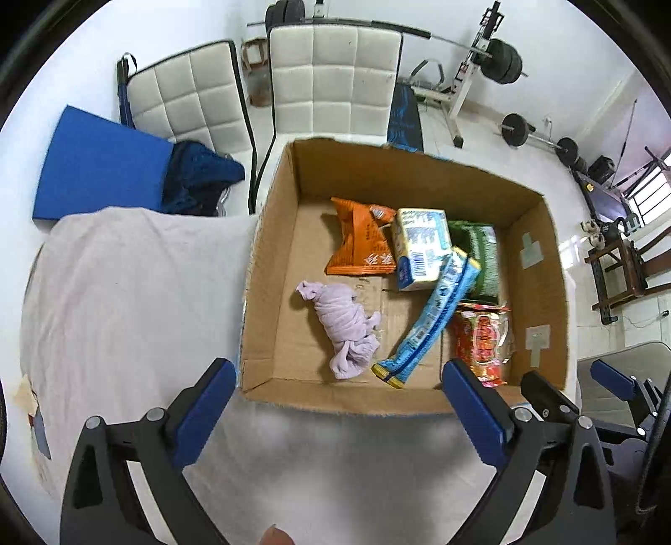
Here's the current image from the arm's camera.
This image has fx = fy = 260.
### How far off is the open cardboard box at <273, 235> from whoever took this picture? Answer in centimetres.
roughly 23.1 cm

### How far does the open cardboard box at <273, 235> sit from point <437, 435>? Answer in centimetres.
roughly 28.9 cm

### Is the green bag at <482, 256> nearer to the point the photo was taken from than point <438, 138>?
yes

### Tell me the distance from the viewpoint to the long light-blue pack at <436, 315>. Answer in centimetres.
roughly 25.3 cm

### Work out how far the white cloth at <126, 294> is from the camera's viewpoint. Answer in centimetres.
roughly 27.3 cm

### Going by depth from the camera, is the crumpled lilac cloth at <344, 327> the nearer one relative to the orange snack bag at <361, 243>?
yes

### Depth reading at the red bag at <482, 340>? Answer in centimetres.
roughly 26.1 cm

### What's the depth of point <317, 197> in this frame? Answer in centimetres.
roughly 32.4 cm

